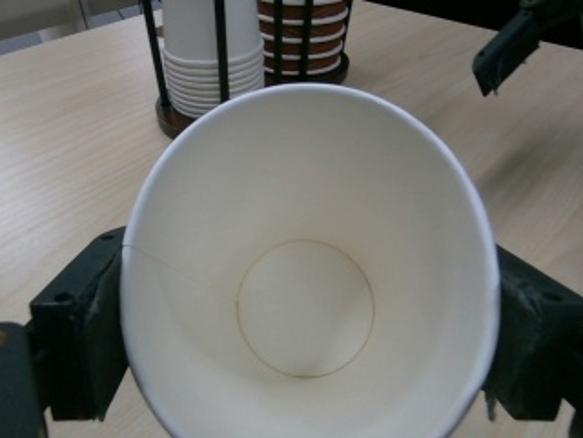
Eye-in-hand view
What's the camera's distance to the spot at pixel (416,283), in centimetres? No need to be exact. about 9cm
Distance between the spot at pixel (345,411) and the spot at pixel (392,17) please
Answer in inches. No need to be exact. about 20in
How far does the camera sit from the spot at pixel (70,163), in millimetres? about 269mm
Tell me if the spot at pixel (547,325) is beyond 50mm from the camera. yes
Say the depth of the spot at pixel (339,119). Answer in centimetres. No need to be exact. about 9cm
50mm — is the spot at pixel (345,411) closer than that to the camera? no
